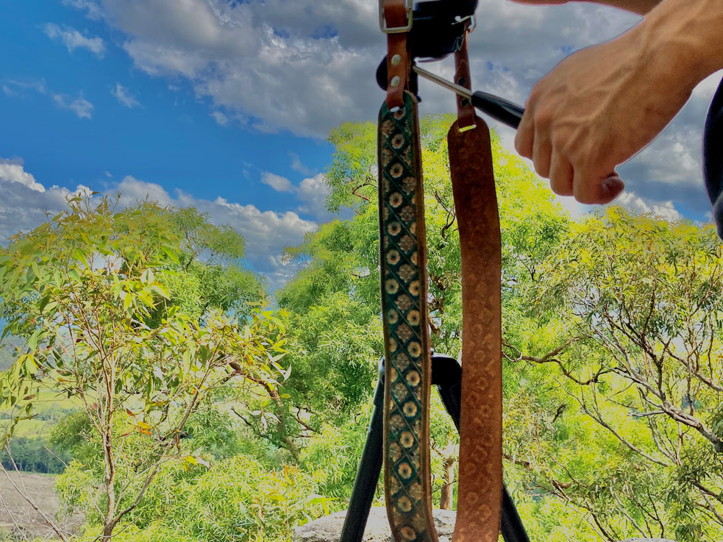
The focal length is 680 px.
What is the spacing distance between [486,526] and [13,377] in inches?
95.3

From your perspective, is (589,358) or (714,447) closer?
(714,447)

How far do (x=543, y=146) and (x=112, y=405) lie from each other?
8.94 ft

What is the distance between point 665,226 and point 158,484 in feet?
13.7

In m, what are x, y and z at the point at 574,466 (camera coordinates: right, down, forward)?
(1.94, 1.78, 6.47)

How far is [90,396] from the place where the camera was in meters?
2.90

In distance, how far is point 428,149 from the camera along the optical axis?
6.47 metres

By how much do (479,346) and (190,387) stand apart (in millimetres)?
2528

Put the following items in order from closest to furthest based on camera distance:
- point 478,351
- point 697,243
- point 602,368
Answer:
point 478,351, point 697,243, point 602,368

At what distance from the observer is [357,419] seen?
5714 mm

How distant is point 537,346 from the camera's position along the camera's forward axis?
271 inches

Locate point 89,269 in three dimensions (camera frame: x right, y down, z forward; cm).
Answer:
(-108, -1, 261)

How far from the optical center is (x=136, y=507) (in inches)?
216

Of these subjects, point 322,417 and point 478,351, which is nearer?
point 478,351

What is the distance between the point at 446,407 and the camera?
0.58m

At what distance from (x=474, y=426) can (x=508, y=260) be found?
18.4 feet

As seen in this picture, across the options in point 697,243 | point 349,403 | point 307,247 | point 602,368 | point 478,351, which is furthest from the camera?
point 307,247

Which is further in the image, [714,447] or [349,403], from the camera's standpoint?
[349,403]

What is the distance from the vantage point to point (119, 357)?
279 cm

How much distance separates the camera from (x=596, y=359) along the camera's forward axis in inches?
181

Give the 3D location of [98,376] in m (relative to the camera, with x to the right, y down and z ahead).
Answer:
(-1.10, 0.44, 2.79)

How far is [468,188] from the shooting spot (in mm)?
637

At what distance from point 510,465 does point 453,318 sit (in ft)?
4.45
